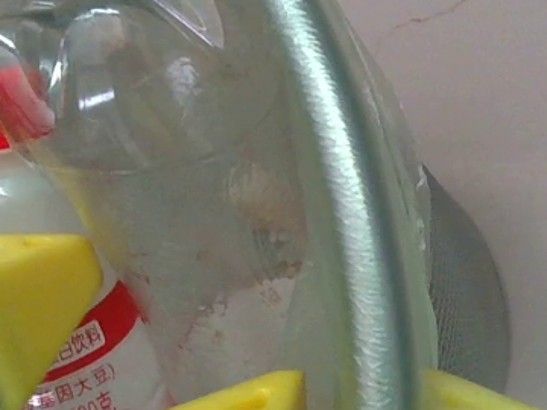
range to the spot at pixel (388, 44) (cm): 37.5
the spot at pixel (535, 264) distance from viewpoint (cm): 31.3
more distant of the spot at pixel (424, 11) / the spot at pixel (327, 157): spot at pixel (424, 11)
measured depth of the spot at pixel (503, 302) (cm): 31.8
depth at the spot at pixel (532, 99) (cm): 32.6
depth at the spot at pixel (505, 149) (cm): 33.0
